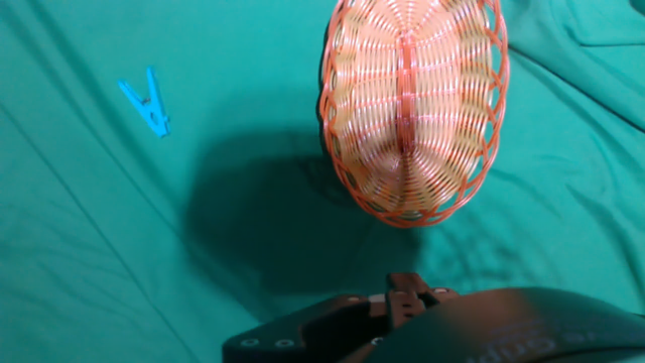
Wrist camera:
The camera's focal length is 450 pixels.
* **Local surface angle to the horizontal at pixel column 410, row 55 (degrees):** 2°
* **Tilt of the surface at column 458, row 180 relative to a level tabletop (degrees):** 50°
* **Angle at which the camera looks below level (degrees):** 74°
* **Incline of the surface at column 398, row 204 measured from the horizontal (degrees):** 53°
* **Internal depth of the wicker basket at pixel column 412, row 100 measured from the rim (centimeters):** 3.1 cm
